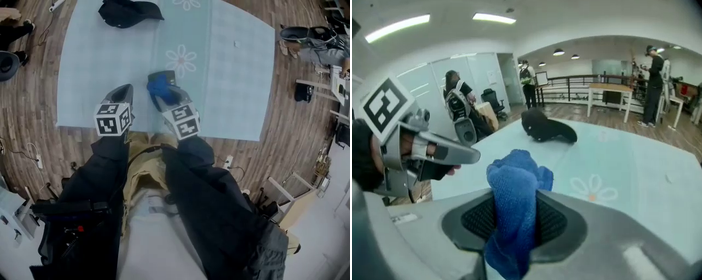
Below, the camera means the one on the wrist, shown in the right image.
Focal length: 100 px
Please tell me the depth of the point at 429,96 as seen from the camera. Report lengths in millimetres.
1737 mm.
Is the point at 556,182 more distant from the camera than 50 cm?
No.
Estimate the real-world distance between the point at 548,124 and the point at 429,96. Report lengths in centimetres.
309.0 cm.
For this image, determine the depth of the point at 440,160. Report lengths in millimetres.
108 mm.
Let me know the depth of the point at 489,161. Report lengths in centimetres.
39.2 cm.
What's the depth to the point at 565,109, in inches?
117.3 in.
